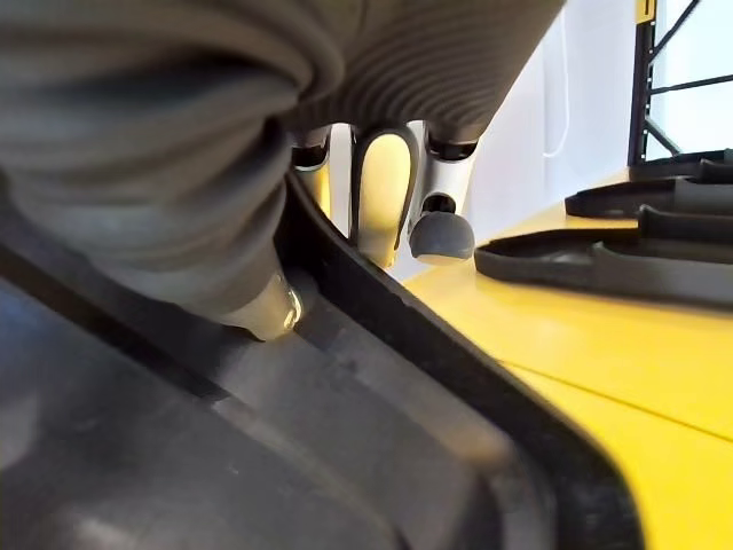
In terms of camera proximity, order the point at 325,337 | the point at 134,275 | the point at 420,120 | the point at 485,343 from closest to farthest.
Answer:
1. the point at 134,275
2. the point at 420,120
3. the point at 325,337
4. the point at 485,343

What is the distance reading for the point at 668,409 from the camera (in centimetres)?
19.7

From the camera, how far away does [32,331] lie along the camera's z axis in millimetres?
104

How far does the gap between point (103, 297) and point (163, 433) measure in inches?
1.78

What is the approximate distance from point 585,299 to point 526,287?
50 mm

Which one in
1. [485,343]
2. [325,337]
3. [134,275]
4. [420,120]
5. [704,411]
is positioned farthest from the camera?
[485,343]

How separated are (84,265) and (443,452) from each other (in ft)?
0.45

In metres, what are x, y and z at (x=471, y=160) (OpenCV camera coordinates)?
(0.038, -0.041, 0.114)

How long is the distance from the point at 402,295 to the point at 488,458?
0.248 feet

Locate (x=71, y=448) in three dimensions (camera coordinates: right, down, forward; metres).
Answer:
(-0.083, 0.047, 0.108)

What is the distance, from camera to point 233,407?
0.12m

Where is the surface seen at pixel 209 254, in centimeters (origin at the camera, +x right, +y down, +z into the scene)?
(-2.5, -0.7, 6.4)

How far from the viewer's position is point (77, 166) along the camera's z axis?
45mm

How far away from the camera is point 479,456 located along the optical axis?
0.464ft

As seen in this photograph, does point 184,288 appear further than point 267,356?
No

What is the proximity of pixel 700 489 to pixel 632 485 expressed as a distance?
0.03 meters

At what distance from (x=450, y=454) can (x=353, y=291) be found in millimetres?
74

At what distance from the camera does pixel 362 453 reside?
12.9 centimetres

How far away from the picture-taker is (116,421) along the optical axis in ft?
0.36

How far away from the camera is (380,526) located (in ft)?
0.43

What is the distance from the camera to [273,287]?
0.301 feet

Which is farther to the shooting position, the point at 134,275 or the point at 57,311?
the point at 57,311

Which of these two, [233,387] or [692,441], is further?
[692,441]
